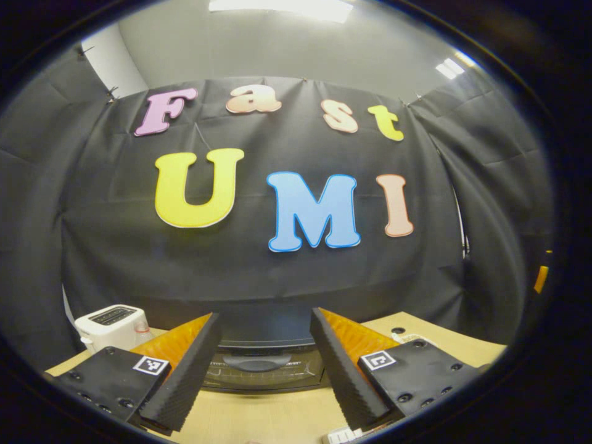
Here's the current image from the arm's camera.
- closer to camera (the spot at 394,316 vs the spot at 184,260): The spot at 184,260.
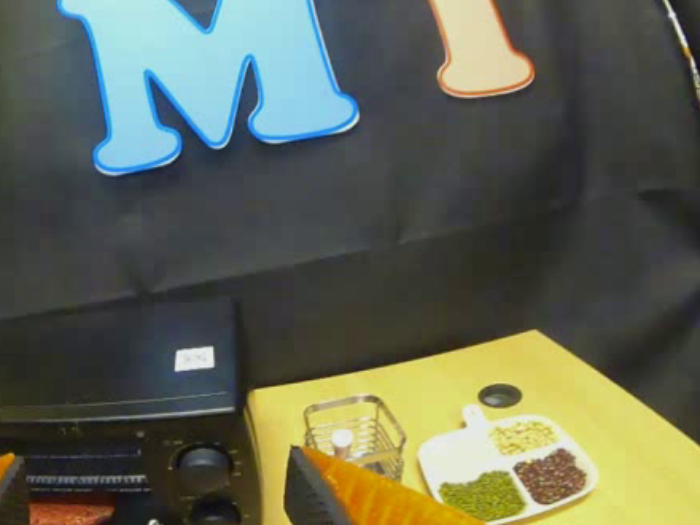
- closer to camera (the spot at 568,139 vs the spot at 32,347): The spot at 32,347.
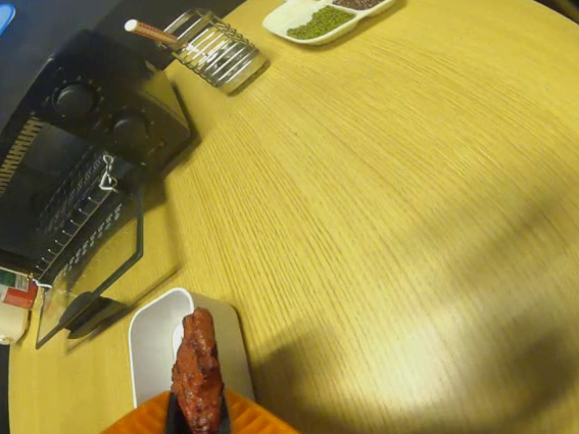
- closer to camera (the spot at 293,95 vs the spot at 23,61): The spot at 293,95.
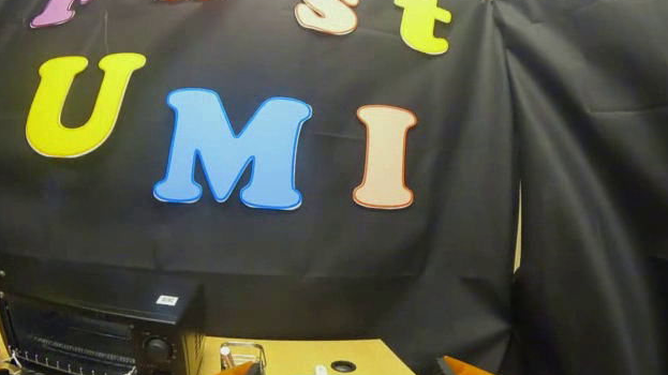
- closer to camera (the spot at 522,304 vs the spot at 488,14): The spot at 522,304.
